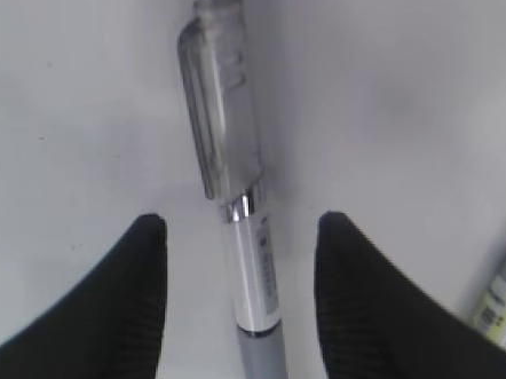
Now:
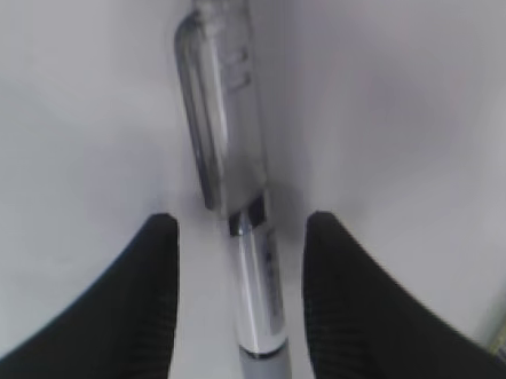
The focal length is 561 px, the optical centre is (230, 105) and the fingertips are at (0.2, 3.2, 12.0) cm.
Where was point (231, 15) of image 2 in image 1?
[229, 22]
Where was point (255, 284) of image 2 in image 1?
[251, 267]
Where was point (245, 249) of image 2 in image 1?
[241, 235]
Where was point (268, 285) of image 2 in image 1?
[263, 268]
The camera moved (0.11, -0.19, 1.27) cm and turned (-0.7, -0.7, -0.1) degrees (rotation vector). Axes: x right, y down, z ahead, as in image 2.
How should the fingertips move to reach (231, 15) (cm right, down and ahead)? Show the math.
In image 1: (229, 22)
Lens distortion: small
Without the rotation = (229, 22) rotated by (0.7, 0.7, 0.1) degrees = (236, 15)
Parallax in x = 236 - 231 = 5 px, too small to triangulate
Estimated depth: about 10.9 cm
Right of the camera = (x - centre x) * depth / focal length = (231 - 230) * 10.9 / 561 = 0.0 cm
Down from the camera = (y - centre y) * depth / focal length = (15 - 105) * 10.9 / 561 = -1.7 cm
From the fingertips = (right, down, depth) - fingertips = (0.0, -1.7, 10.9) - (0.2, 3.2, 12.0) = (-0.2, -4.9, -1.1) cm
Between the fingers? no
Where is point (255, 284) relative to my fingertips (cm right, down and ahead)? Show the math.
In image 1: (251, 267)
Lens distortion: small
Without the rotation = (251, 267) rotated by (0.7, 0.7, 0.1) degrees = (258, 260)
Parallax in y = 260 - 284 = -24 px
Pixels from centre = 260 - 105 = 155 px
Depth = (focal length * move down - pixels from centre * move ahead) / parallax = (561 * (-0.19) - 155 * 1.27) / (-24) = (-106.59 - 196.85) / (-24) = -303.44 / (-24) = 12.6 cm
Right of the camera = (x - centre x) * depth / focal length = (255 - 230) * 12.6 / 561 = 0.6 cm
Down from the camera = (y - centre y) * depth / focal length = (284 - 105) * 12.6 / 561 = 4.0 cm
From the fingertips = (right, down, depth) - fingertips = (0.6, 4.0, 12.6) - (0.2, 3.2, 12.0) = (0.4, 0.8, 0.6) cm
Between the fingers? maybe
